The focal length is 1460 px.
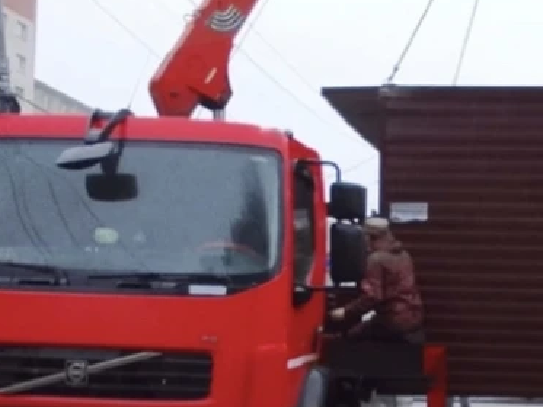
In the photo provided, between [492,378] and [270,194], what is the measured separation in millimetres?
3374

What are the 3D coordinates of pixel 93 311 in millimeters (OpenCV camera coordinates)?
(-877, 539, 7291)

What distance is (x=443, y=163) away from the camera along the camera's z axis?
1042cm

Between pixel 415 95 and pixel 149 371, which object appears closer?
pixel 149 371

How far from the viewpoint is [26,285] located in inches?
291

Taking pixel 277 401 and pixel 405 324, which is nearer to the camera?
pixel 277 401

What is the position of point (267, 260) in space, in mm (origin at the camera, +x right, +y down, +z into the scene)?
(-22, 297, 7522)

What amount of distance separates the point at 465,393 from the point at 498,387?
0.83 feet

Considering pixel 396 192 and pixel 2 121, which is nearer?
pixel 2 121

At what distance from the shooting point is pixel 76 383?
23.8 ft

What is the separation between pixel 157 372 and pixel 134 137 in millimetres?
1348

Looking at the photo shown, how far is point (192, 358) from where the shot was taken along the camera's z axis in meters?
7.24

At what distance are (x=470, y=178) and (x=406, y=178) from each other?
0.46 m

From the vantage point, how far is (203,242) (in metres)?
7.53

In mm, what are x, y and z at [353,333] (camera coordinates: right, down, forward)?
(526, 842, 9382)

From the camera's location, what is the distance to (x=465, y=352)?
1045 centimetres

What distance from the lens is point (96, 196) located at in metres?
7.68

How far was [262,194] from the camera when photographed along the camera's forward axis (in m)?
7.73

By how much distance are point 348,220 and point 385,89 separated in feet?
6.58

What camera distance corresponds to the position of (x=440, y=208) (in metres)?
10.4

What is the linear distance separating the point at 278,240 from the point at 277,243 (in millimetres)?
20
